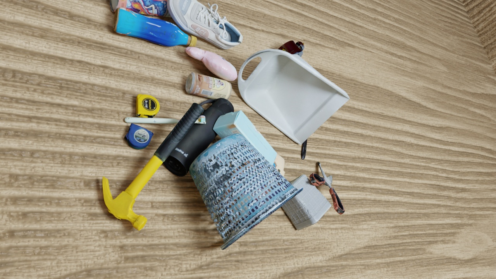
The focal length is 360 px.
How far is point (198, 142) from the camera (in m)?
0.866
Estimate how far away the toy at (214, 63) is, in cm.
99.3
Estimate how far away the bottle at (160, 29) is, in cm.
95.1
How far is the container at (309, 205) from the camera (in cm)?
96.7
